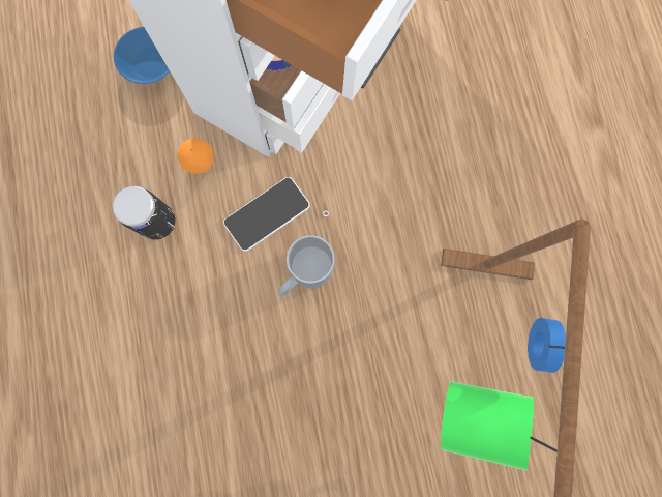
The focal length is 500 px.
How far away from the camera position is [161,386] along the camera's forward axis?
0.84 meters

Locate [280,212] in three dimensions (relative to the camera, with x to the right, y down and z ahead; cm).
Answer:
(-8.8, -6.3, 88.0)

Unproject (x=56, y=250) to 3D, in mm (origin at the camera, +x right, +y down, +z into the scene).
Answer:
(-477, 3, 870)

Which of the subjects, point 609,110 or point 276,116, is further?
point 609,110

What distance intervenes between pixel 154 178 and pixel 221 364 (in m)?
0.35

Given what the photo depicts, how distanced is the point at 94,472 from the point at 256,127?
61.3 cm

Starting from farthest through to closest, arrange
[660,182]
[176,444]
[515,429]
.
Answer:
[660,182]
[176,444]
[515,429]

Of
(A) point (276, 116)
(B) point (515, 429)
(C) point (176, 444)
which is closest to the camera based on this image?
(B) point (515, 429)

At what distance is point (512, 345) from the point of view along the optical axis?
2.818 feet

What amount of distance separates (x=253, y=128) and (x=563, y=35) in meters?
0.63

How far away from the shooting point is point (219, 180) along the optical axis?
896 millimetres

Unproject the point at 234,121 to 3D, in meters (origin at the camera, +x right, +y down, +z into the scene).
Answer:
(-0.158, -0.207, 0.820)

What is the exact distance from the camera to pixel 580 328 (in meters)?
0.53

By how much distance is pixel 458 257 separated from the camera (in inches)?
34.24

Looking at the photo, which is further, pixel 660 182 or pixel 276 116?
pixel 660 182

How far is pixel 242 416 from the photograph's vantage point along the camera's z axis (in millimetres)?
831

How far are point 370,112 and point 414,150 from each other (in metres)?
0.11

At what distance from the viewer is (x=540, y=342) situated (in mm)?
639

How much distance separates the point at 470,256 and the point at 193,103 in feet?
1.78

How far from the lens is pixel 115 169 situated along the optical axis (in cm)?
89.6

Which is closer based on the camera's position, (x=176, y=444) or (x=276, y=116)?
(x=276, y=116)

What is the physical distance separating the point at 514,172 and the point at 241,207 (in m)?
0.50

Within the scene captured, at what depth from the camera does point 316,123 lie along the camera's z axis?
78.3cm
